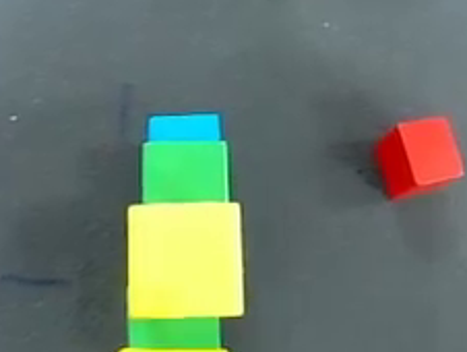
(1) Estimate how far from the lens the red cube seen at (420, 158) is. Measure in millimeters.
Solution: The red cube seen at (420, 158) sits 175 mm from the camera.
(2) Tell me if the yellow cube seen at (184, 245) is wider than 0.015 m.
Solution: Yes
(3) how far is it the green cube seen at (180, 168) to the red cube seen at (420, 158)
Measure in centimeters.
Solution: The distance from the green cube seen at (180, 168) to the red cube seen at (420, 158) is 11.5 cm.
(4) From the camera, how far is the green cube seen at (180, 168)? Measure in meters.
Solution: The green cube seen at (180, 168) is at a depth of 0.150 m.
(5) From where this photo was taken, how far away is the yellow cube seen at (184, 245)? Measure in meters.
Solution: From where the picture was taken, the yellow cube seen at (184, 245) is about 0.117 m away.
